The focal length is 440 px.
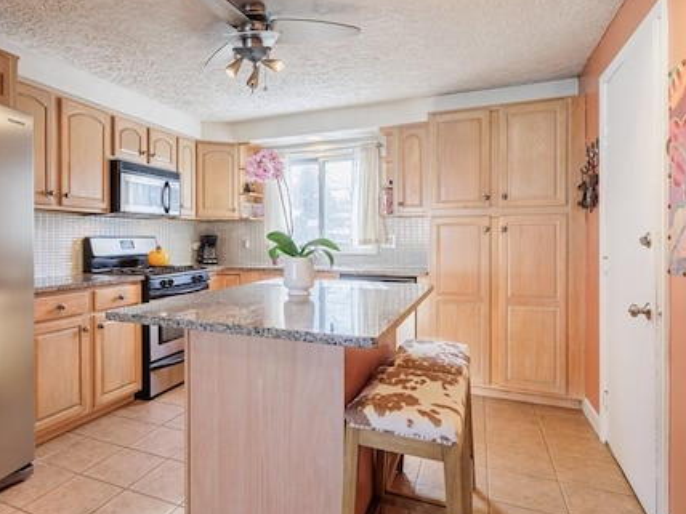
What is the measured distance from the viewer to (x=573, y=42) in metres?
2.84

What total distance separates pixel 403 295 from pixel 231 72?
1320mm

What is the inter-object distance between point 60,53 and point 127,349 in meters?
2.03

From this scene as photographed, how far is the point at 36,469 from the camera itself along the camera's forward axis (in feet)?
6.99

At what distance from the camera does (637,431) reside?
2.25m

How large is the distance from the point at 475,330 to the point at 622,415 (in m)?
1.24

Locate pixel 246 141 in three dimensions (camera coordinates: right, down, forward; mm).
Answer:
(-1001, -1176, 4340)

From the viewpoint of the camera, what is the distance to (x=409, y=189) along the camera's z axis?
3.89m

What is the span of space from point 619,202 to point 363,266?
7.57 ft

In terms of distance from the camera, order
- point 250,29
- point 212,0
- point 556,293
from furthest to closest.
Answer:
point 556,293 > point 250,29 > point 212,0

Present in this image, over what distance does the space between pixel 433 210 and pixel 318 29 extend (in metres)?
2.06

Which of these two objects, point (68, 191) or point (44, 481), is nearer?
point (44, 481)

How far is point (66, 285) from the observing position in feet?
8.05

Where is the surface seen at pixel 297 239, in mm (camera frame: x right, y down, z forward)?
(-514, -194, 4681)

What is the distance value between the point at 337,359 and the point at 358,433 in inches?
8.8

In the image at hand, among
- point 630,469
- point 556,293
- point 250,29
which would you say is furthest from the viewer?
point 556,293

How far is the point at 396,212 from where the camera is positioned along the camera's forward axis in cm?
395

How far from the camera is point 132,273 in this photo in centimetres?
317

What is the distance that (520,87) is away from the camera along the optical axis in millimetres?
3545

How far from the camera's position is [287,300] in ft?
5.90

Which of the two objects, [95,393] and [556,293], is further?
[556,293]

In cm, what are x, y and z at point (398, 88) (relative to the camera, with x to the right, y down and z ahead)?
(41, -133, 354)

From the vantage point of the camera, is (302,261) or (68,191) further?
(68,191)
